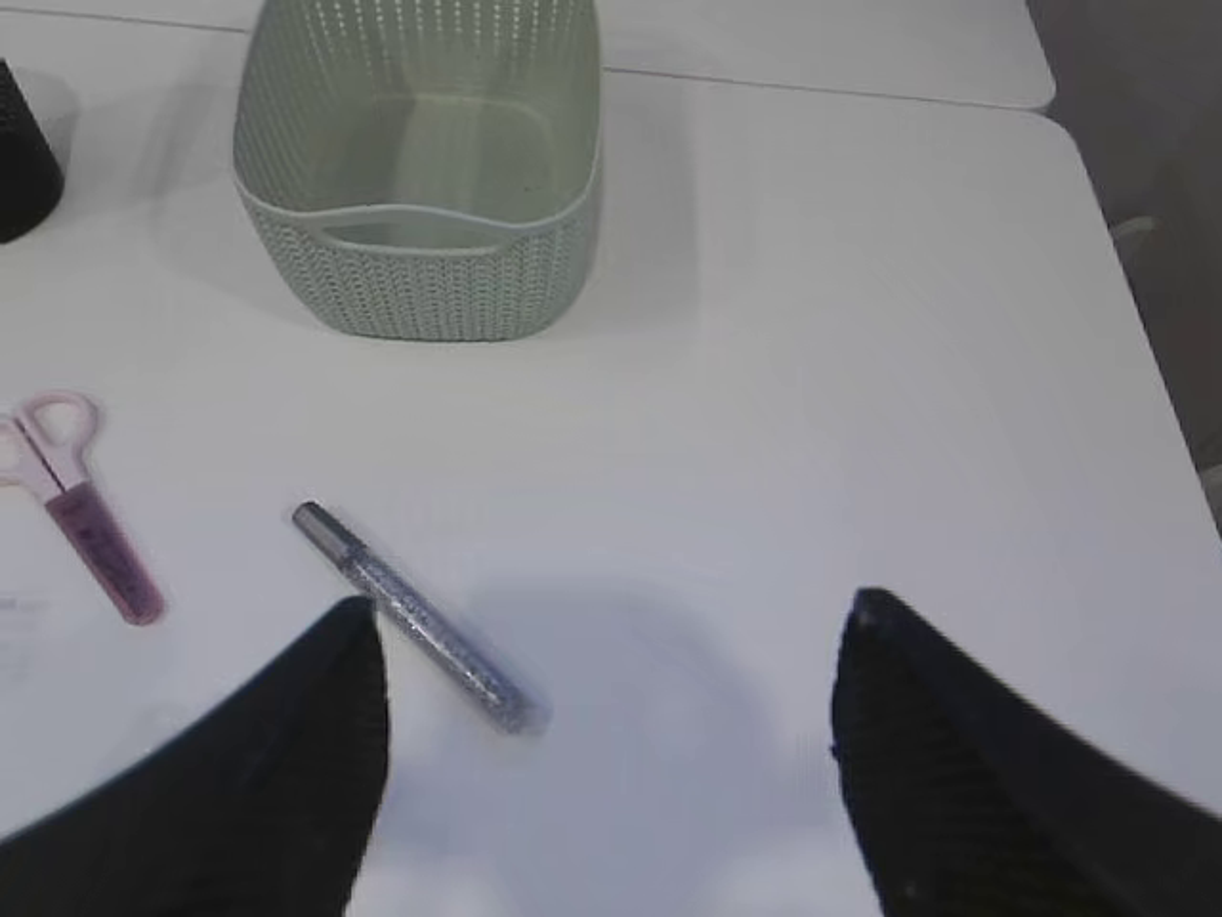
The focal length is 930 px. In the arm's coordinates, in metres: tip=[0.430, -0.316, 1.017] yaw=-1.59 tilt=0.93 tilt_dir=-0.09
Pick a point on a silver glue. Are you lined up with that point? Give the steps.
Silver glue: at (411, 616)
Where the gripper would land if lowered vertically: (529, 828)
Gap right in the picture ≈ -0.047 m
Gap up in the picture ≈ 0.075 m
Picture right, in the arm's axes = (cos(yaw), sin(yaw)) = (cos(-1.59), sin(-1.59)) = (-0.019, -1.000)
Picture up, in the arm's axes = (-sin(yaw), cos(yaw)) = (1.000, -0.019)
Move = gap right · picture right + gap up · picture up = -0.047 · (-0.019, -1.000) + 0.075 · (1.000, -0.019) = (0.076, 0.046) m
New position = tip + move = (0.430, -0.316) + (0.076, 0.046) = (0.506, -0.270) m
Distance to move = √(0.076² + 0.046²) = 0.089 m
Lined up (within 0.02 m)? 0.089 ≥ 0.02, so no
